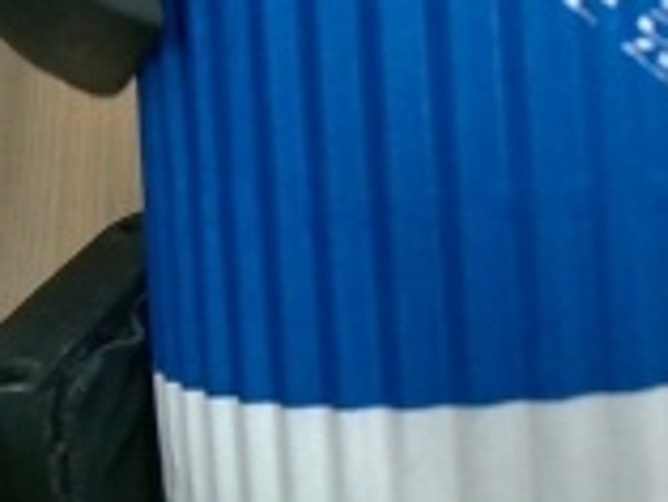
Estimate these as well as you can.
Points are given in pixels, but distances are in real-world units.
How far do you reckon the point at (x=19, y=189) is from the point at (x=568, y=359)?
6.9 inches
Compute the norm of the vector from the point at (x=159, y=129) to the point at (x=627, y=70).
1.5 inches
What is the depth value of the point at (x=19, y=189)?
8.3 inches
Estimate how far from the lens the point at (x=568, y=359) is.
2.2 inches
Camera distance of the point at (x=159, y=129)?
2.9 inches
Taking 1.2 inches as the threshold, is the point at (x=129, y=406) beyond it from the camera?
yes
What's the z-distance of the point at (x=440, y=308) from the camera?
2.3 inches
